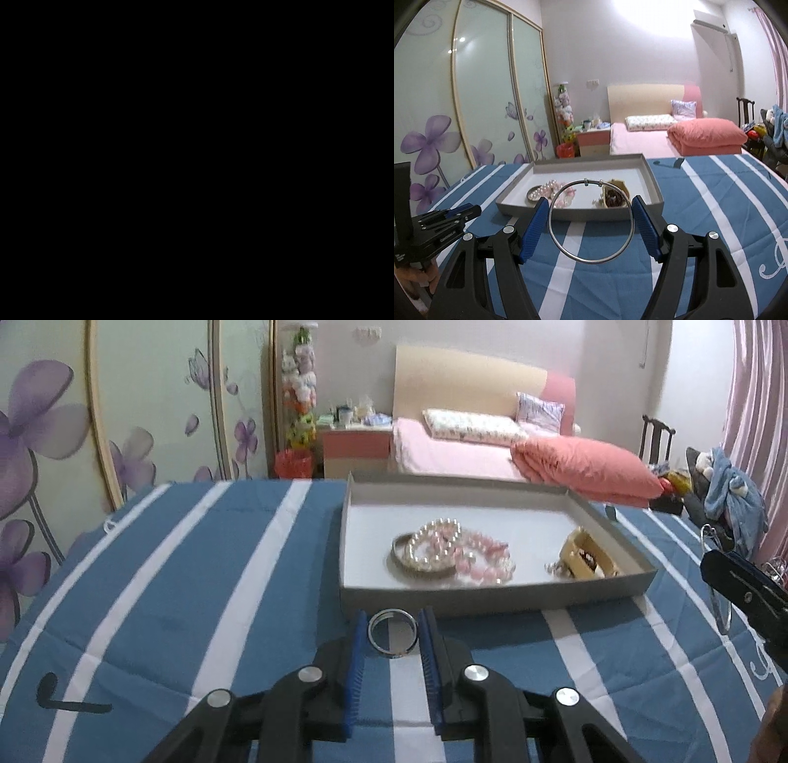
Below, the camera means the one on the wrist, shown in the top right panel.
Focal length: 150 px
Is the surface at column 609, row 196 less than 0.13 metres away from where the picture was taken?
No.
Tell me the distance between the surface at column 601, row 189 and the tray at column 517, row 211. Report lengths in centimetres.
My estimate is 18.4 centimetres.
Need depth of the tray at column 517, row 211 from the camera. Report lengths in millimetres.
I'd say 261 millimetres.
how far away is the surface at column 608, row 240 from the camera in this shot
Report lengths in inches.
Depth: 8.1 inches.
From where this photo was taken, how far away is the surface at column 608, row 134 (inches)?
Looks like 76.5 inches.
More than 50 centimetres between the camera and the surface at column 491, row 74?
Yes.
